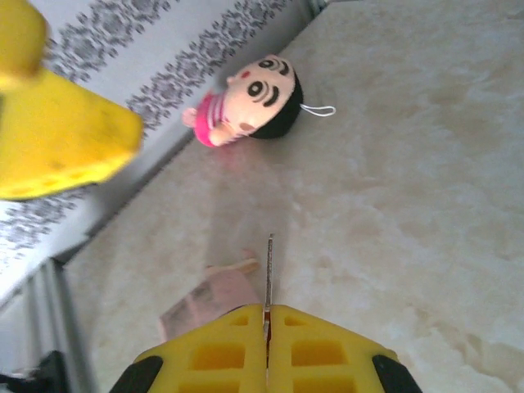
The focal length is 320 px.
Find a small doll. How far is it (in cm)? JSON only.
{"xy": [246, 102], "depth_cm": 41.0}
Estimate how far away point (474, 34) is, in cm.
39.9
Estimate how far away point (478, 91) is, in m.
0.346
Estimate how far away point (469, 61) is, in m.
0.377
